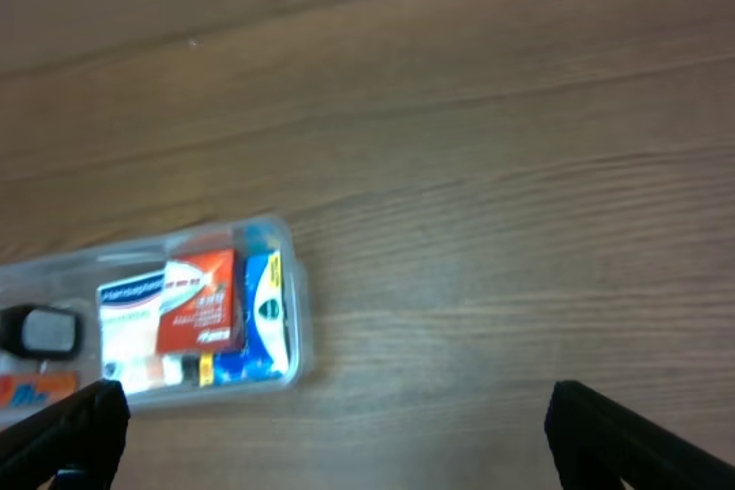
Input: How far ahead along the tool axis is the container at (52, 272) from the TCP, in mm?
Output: It's 314 millimetres.
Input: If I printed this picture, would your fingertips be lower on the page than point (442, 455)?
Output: No.
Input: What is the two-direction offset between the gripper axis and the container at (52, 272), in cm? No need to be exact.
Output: Move 28 centimetres to the left and 14 centimetres down.
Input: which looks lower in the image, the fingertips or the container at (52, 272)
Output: The fingertips are lower in the image.
